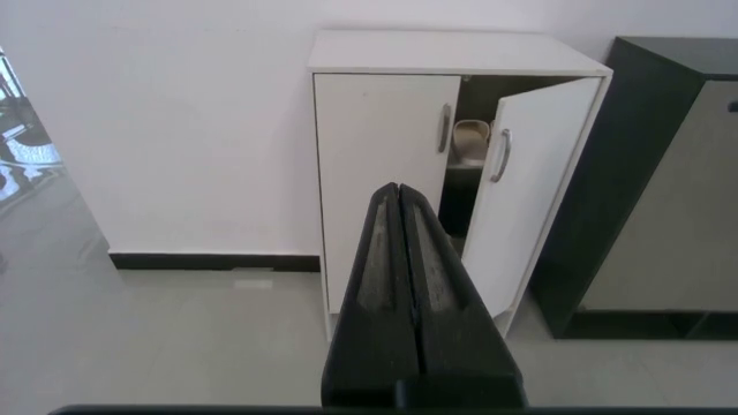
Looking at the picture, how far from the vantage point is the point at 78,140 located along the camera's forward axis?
96.2 centimetres

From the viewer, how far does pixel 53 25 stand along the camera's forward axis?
0.794m

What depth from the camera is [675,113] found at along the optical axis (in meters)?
0.694

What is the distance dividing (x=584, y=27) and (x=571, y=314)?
730mm

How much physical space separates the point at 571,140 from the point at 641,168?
0.182m

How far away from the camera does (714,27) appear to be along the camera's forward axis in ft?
2.804

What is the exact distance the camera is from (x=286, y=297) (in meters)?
1.186

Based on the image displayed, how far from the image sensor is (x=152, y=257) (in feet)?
4.013

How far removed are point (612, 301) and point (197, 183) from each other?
1.191 metres

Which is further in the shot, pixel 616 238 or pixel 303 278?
pixel 303 278

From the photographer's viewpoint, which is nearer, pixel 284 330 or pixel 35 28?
pixel 35 28

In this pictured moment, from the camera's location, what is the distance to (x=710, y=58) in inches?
28.77

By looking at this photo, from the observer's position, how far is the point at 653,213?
2.705 ft

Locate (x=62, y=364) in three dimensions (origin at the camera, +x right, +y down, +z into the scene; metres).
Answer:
(-0.801, 0.401, 0.981)

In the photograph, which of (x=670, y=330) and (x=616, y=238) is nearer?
(x=616, y=238)

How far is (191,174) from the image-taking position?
1.039 meters

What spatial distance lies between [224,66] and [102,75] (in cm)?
28.5

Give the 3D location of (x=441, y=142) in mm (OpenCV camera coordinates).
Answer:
(139, -133, 718)

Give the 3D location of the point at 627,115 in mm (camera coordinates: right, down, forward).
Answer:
(558, -207, 803)

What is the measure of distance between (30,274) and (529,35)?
1620mm

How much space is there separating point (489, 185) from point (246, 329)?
79.4 cm
